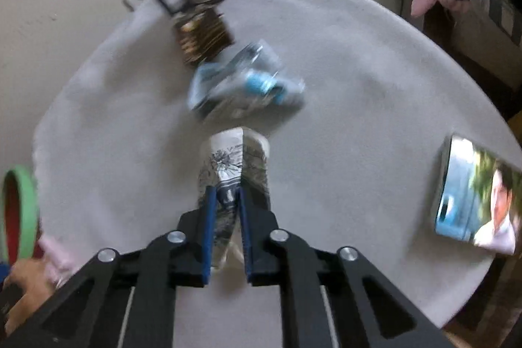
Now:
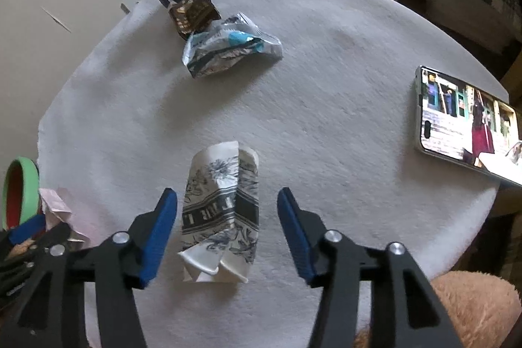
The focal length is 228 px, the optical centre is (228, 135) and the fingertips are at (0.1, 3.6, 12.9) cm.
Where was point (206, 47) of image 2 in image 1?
[219, 92]
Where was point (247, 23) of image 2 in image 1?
[266, 59]
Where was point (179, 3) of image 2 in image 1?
[186, 16]
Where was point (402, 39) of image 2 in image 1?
[433, 92]
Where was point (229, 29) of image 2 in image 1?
[246, 72]
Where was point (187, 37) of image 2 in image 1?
[195, 66]
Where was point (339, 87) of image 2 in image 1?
[363, 150]
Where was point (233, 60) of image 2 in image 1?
[249, 108]
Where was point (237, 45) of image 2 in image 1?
[255, 94]
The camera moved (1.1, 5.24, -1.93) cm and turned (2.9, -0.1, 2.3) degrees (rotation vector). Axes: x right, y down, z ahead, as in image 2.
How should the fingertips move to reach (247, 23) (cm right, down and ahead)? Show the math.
Match in image 1: (266, 59)
Lens distortion: too large to triangulate
Estimated depth ≈ 20.1 cm
Right of the camera ≈ 1.9 cm
Down from the camera ≈ -10.9 cm
Offset = (right, down, depth) - fingertips = (1.9, -10.9, 20.1) - (0.1, 3.6, 12.9) = (1.8, -14.5, 7.2) cm
Would the fingertips close on that exact spot? no
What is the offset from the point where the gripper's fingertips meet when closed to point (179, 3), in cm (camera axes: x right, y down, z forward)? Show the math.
Match in image 1: (186, 16)
Lens distortion: too large to triangulate
Estimated depth ≈ 25.6 cm
Right of the camera ≈ -6.3 cm
Down from the camera ≈ -17.2 cm
Offset = (right, down, depth) - fingertips = (-6.3, -17.2, 25.6) - (0.1, 3.6, 12.9) = (-6.4, -20.8, 12.7) cm
Would the fingertips close on that exact spot? no
